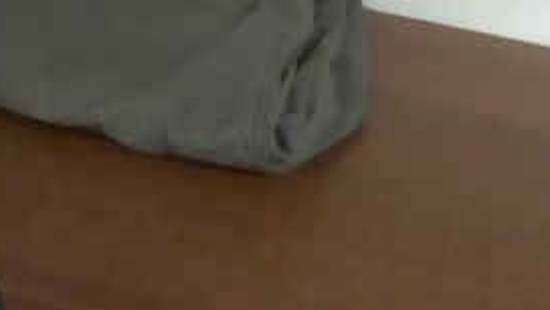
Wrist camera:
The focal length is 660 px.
the spot at (269, 110) camera distance (cm): 39.6
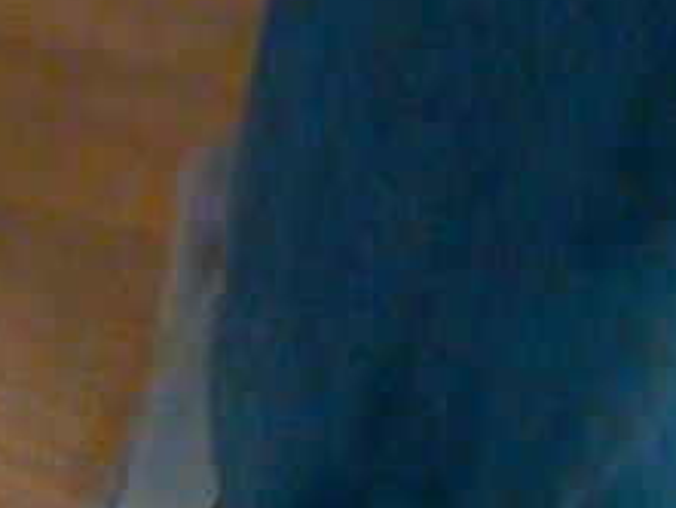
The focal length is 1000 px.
the spot at (68, 426) camera distance (cm): 38.3
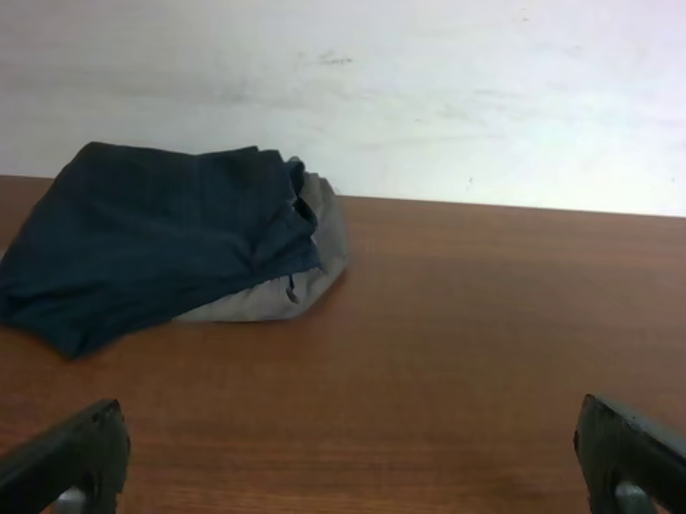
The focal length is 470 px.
the white wall @ (469, 86) camera distance (cm): 55.2
